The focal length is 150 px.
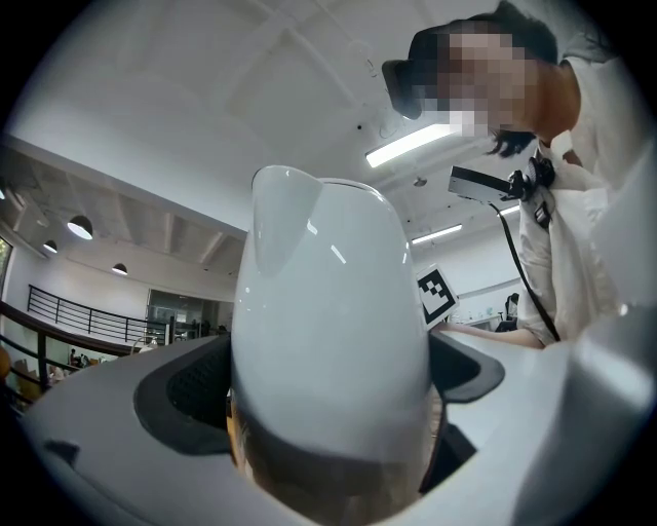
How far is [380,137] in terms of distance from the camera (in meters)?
1.91

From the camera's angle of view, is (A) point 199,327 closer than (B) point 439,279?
No

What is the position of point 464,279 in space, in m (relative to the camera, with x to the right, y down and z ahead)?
(3.922, 0.502, 3.652)

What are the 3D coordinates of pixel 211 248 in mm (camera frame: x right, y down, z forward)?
(-3830, -477, 4296)

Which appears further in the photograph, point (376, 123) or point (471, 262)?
point (471, 262)

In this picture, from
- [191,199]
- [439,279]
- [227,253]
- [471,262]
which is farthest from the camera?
[227,253]

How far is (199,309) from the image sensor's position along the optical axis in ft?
17.31

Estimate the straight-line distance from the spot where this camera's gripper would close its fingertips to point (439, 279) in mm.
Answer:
145

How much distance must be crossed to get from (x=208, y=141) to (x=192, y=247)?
442.2 cm

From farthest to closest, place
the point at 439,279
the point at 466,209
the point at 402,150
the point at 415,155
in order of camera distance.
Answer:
the point at 466,209
the point at 415,155
the point at 402,150
the point at 439,279

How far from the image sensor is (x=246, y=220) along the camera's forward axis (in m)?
1.57

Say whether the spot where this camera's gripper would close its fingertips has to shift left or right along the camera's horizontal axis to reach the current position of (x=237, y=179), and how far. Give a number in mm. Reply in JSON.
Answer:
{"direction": "left", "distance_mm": 1145}

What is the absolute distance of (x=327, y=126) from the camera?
5.878 ft

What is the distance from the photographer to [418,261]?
4491 millimetres

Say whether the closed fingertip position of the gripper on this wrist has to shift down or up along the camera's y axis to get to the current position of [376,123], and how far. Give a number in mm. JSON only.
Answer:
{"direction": "up", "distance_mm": 2059}

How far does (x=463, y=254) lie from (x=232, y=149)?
19.283 ft

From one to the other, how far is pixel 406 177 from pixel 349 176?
1.05 m

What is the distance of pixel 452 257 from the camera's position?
3946 mm

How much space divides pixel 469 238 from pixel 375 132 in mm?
4251

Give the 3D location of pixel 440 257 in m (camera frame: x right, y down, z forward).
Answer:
(3.394, -0.166, 4.134)

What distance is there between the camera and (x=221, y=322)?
5634mm

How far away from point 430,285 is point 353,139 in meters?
2.64

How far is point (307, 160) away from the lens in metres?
2.27

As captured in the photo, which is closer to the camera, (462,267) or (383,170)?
(383,170)

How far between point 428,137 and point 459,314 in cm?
463.9

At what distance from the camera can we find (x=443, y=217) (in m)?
3.37

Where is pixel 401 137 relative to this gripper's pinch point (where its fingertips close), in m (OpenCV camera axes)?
(0.707, -1.305, 1.092)
